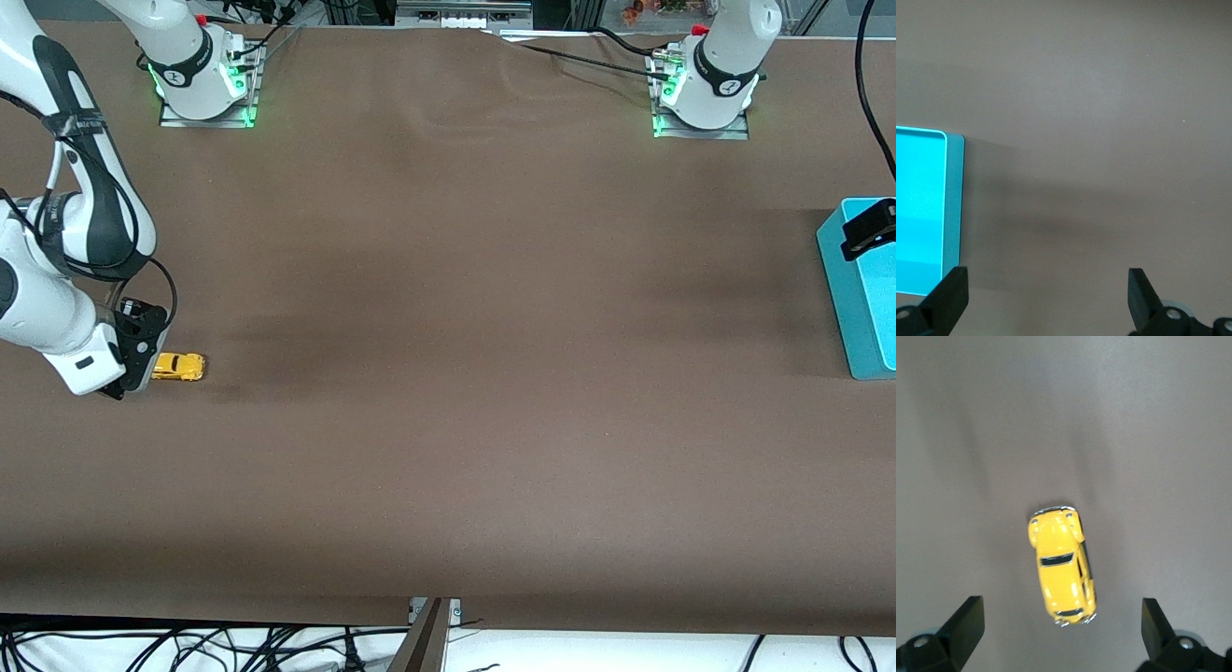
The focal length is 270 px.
(1) Now find how far the whole car at pixel [1062, 565] is from the spot at pixel [1076, 643].
Solution: 10.0 centimeters
(2) Guess how far the whole car at pixel [1062, 565] is from the lens.
Solution: 22.2 centimeters
(3) Say the depth of the spot at pixel [954, 647].
Solution: 11.9 centimeters
